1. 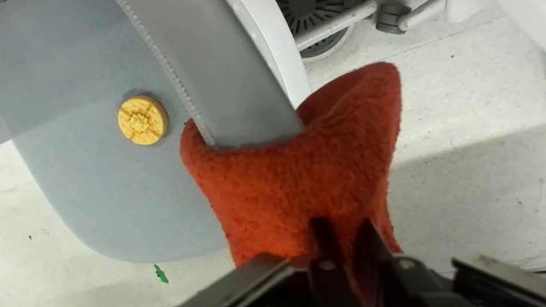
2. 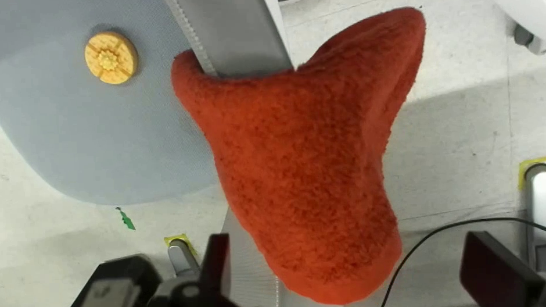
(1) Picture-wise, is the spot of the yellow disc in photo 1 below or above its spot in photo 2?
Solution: Below.
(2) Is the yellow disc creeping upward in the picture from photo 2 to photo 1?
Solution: No.
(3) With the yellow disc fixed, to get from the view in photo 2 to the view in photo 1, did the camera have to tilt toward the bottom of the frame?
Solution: No.
